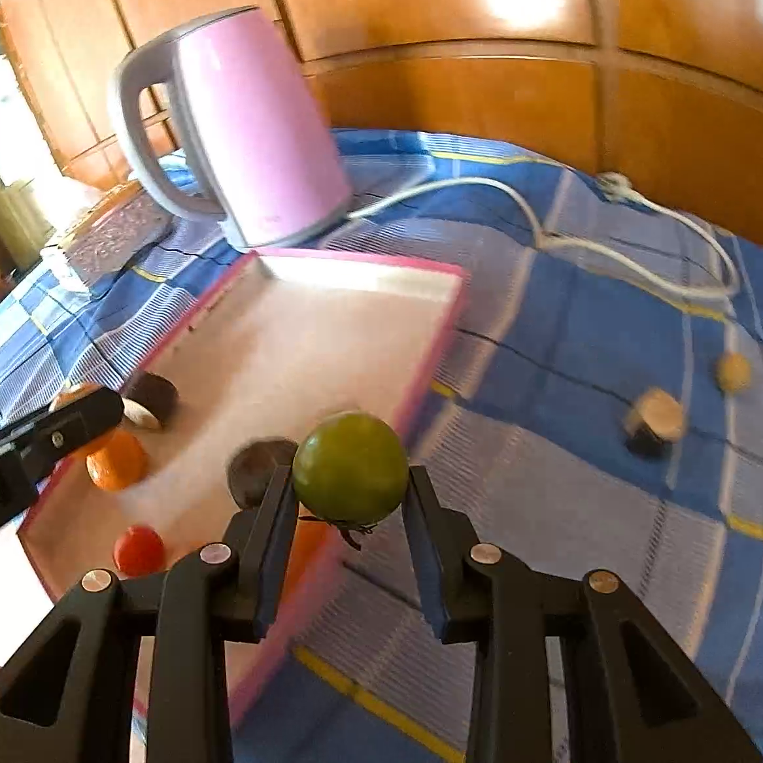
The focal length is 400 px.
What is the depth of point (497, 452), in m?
0.192
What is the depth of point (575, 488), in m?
0.169
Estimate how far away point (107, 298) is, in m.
0.427
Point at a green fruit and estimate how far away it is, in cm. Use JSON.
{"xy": [352, 466], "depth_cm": 10.1}
